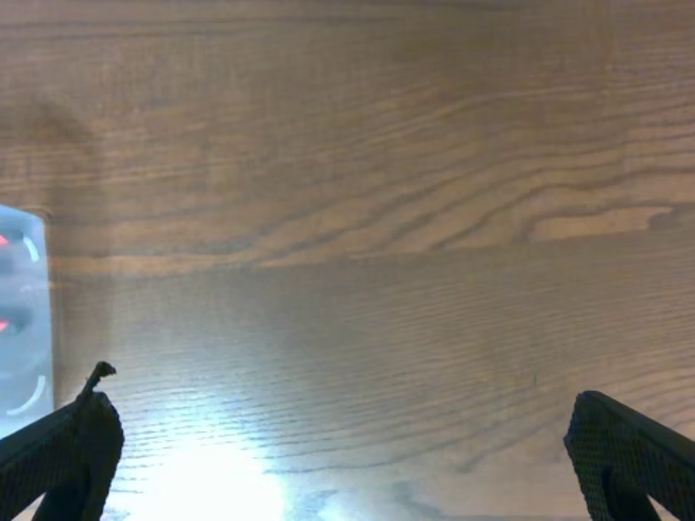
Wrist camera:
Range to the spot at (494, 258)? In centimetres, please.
38.1 centimetres from the camera.

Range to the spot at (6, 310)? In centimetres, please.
35.6 centimetres from the camera.

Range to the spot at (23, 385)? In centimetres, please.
33.6 centimetres from the camera.

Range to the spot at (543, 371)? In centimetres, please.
38.1 centimetres from the camera.

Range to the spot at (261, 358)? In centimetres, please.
37.1 centimetres from the camera.

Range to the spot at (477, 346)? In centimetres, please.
37.9 centimetres from the camera.

